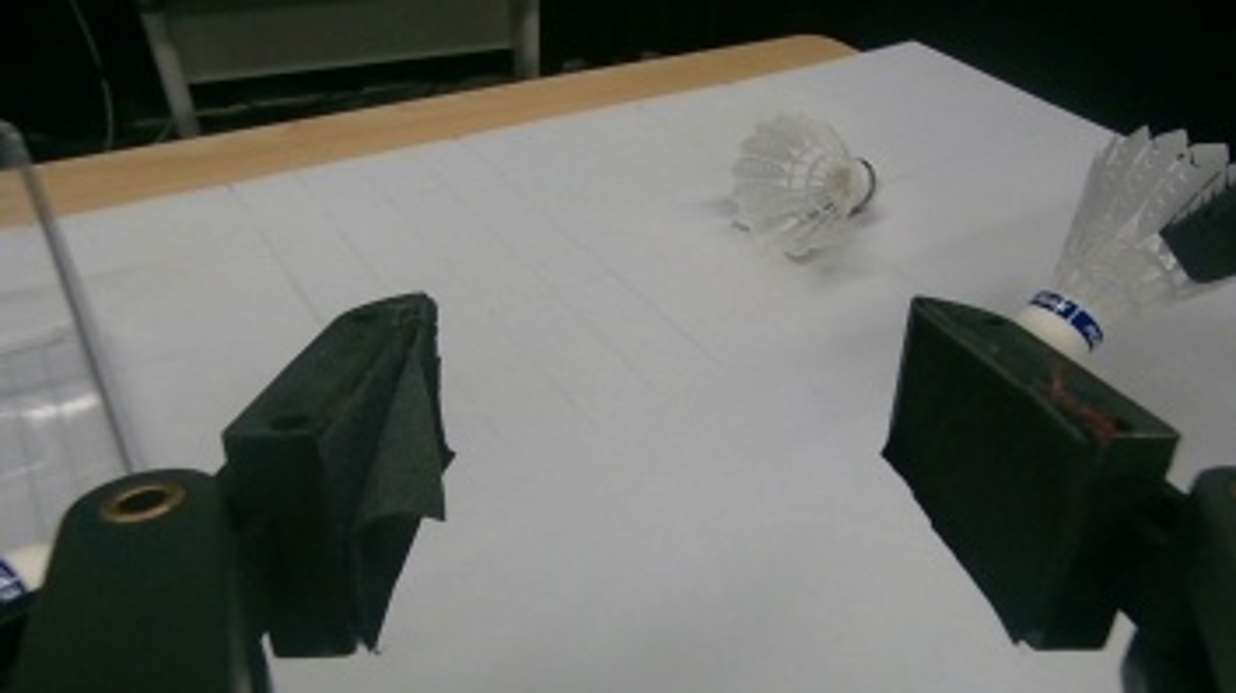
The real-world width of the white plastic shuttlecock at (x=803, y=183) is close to 7 centimeters.
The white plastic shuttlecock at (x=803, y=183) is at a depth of 37 centimeters.
